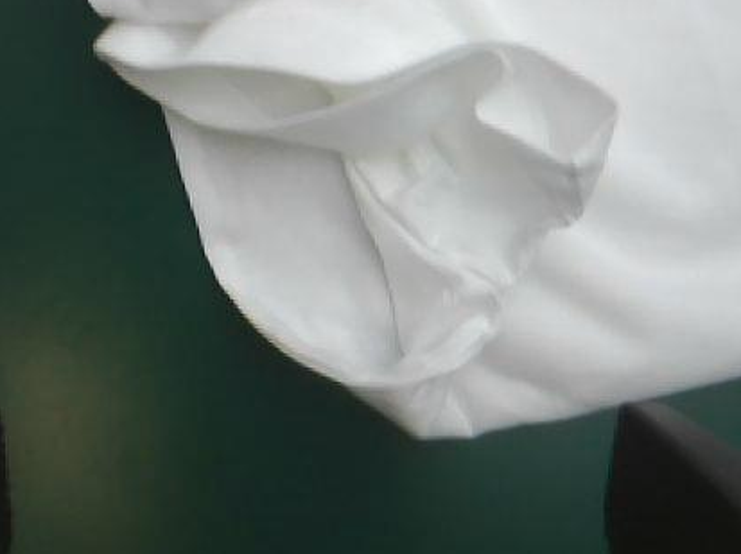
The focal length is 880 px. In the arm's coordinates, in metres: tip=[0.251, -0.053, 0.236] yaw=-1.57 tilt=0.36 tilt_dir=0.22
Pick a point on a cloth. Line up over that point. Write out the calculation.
Cloth: at (390, 43)
Where the gripper would land: (352, 327)
Offset right in the image ≈ 0.013 m
Offset up in the image ≈ 0.081 m
Image right, in the arm's axes = (cos(yaw), sin(yaw)) = (cos(-1.57), sin(-1.57)) = (0.001, -1.000)
Image up, in the arm's axes = (-sin(yaw), cos(yaw)) = (1.000, 0.001)
Move = offset right × image right + offset up × image up = 0.013 × (0.001, -1.000) + 0.081 × (1.000, 0.001) = (0.081, -0.013) m
New position = tip + move = (0.251, -0.053) + (0.081, -0.013) = (0.332, -0.066) m
Distance to move = √(0.081² + (-0.013)²) = 0.082 m
Already lined up (within 0.02 m)? 0.082 ≥ 0.02, so no
